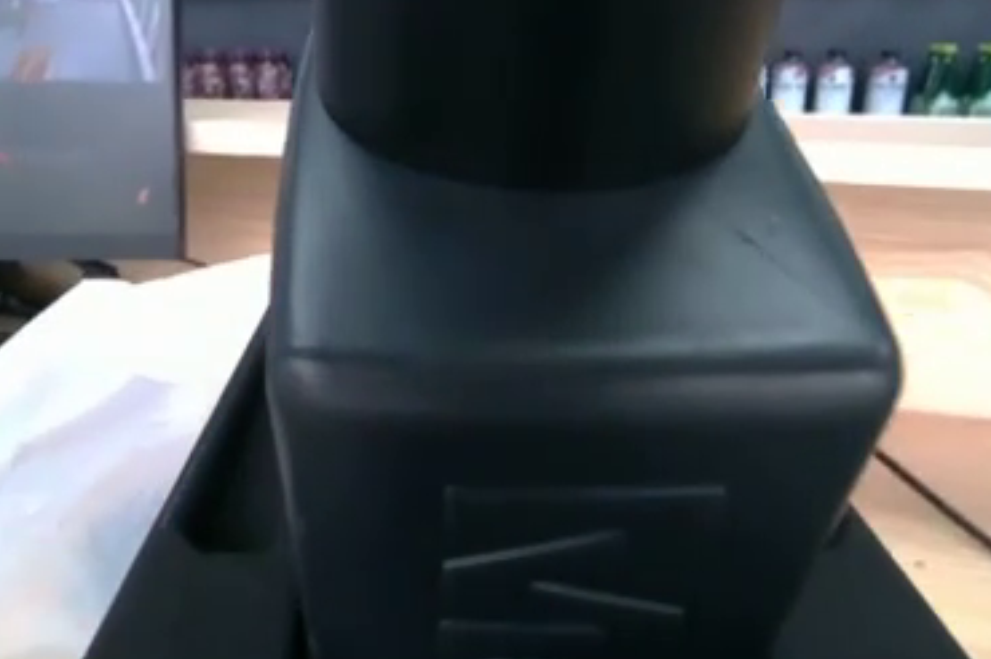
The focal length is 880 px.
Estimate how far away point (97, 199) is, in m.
0.494
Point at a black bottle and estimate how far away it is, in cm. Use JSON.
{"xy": [577, 320], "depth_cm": 5.2}
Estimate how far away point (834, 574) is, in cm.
7.9
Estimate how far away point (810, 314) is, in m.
0.053
